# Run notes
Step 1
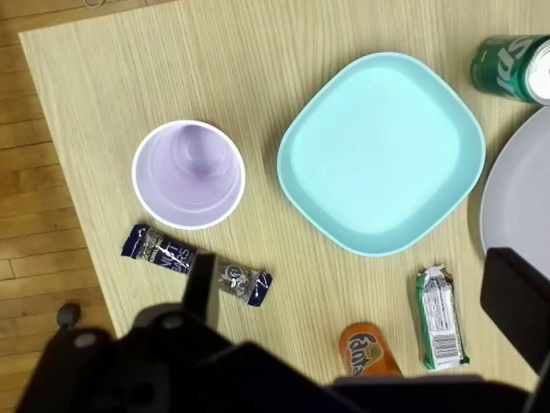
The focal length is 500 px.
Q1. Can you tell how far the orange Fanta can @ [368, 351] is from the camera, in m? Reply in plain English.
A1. The z-distance from the camera to the orange Fanta can @ [368, 351] is 0.532 meters.

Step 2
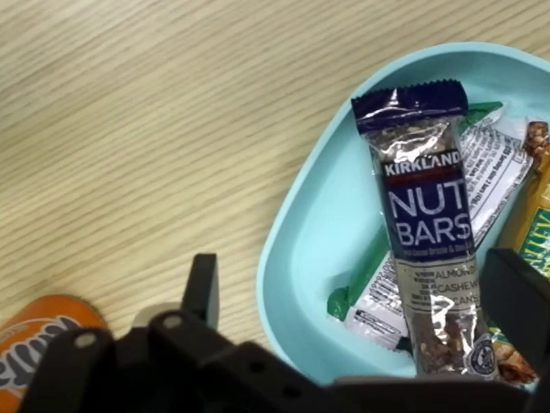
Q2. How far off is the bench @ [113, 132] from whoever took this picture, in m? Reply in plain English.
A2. In this image, the depth of the bench @ [113, 132] is roughly 0.265 meters.

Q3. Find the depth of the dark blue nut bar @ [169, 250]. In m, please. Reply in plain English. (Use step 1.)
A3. The range from the camera to the dark blue nut bar @ [169, 250] is 0.533 meters.

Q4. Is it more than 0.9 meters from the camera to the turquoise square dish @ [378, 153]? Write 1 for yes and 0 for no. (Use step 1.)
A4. 0

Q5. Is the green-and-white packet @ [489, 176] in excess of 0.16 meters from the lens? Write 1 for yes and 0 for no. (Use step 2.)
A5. 1

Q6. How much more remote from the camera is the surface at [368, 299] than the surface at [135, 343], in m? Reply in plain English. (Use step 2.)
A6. How much farther the surface at [368, 299] is than the surface at [135, 343] from the camera: 0.143 meters.

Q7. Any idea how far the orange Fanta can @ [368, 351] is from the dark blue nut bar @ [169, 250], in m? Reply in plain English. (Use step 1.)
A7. As the crow flies, the orange Fanta can @ [368, 351] to the dark blue nut bar @ [169, 250] is 0.241 meters.

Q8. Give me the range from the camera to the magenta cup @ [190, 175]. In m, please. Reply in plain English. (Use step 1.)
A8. The distance from the camera to the magenta cup @ [190, 175] is 0.513 meters.

